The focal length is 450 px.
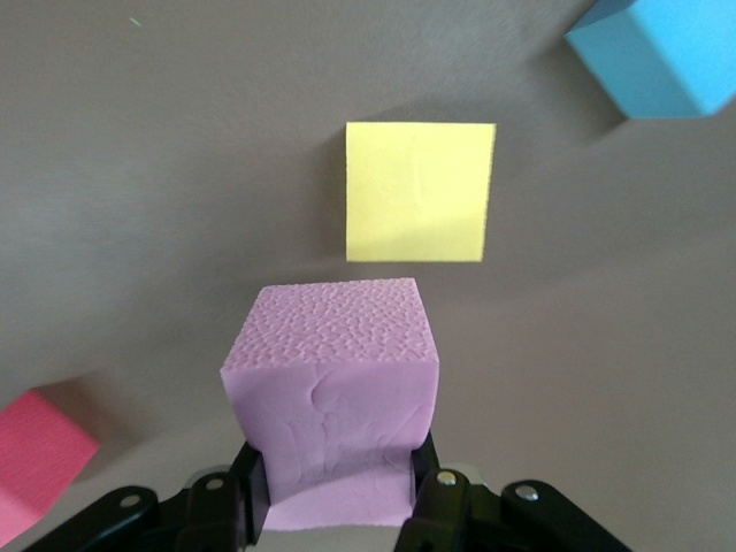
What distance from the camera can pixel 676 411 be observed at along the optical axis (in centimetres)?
30.0

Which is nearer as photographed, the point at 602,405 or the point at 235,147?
the point at 235,147

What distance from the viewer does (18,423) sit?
0.268 metres

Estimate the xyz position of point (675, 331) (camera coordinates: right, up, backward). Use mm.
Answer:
(193, -34, -280)

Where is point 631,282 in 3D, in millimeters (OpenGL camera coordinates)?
(158, -3, -268)

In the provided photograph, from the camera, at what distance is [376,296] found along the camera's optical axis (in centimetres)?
15.9

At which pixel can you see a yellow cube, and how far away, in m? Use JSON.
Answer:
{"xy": [419, 191], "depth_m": 0.187}

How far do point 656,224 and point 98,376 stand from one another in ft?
1.161

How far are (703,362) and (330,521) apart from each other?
0.272 metres

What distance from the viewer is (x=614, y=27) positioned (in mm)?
192

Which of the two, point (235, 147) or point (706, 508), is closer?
point (235, 147)

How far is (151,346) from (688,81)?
310mm

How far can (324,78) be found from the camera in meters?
0.228

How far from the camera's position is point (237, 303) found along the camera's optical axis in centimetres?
26.8

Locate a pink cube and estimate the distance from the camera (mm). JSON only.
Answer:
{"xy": [334, 391], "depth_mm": 125}

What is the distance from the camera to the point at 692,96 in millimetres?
186

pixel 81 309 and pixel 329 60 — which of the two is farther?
pixel 81 309

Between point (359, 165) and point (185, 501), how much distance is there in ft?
0.433

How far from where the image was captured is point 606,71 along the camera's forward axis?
0.220 meters
